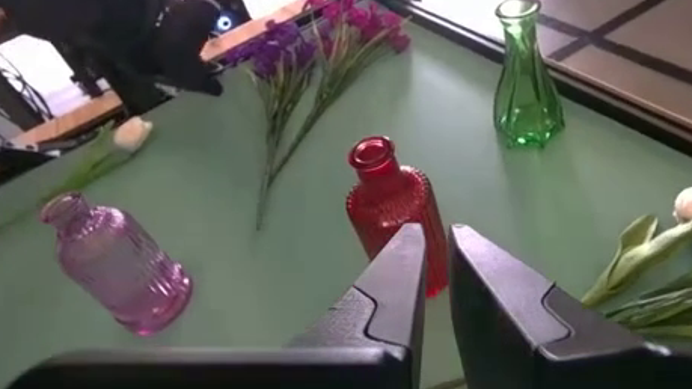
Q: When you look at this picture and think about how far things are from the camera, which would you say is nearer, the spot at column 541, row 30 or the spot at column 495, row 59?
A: The spot at column 495, row 59.
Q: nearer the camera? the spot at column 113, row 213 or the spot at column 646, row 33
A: The spot at column 113, row 213.
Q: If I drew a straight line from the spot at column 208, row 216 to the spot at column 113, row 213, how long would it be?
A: ~5.0 inches.
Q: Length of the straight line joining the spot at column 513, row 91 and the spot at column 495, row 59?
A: ~5.6 inches.
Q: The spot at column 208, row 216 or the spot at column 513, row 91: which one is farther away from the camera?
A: The spot at column 208, row 216.
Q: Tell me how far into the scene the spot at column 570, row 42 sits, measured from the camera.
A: ~78.9 inches.
